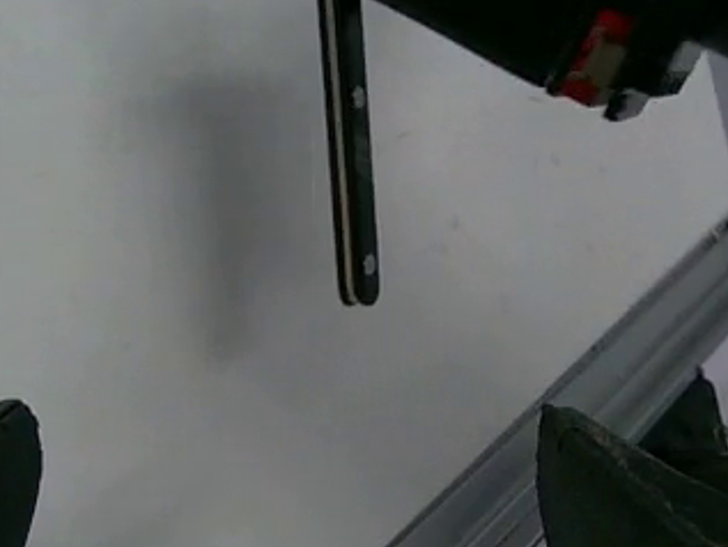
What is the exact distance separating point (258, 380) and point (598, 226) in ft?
0.894

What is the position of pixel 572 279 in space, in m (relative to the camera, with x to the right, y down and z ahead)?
(0.117, 0.004, 0.513)

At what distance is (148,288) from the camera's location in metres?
0.312

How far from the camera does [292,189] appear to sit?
0.365 m

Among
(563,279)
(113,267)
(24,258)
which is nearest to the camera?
(24,258)

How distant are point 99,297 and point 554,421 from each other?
0.651 ft

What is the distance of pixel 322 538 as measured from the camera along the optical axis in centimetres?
36.2

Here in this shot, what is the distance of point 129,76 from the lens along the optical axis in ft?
1.030

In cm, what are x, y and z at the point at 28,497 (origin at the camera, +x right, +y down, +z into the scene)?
(-5.4, 3.6, 14.1)

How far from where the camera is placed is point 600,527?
0.114m

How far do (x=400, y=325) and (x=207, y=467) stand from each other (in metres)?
0.120

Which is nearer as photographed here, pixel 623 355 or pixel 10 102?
pixel 10 102

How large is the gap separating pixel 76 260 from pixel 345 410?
0.135 metres

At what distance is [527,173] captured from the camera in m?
0.487

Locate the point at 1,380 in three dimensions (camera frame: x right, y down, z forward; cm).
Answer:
(-11.2, 3.3, 27.0)

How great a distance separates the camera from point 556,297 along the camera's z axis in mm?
499

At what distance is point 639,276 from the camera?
571 millimetres

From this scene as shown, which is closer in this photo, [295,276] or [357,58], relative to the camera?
[357,58]

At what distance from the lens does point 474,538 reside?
43.3cm

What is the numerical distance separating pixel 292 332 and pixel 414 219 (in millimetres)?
92

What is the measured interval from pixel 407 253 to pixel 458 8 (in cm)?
19.7

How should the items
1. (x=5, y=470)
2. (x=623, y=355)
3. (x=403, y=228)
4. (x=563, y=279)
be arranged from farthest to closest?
(x=623, y=355), (x=563, y=279), (x=403, y=228), (x=5, y=470)

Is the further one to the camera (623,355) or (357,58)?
(623,355)
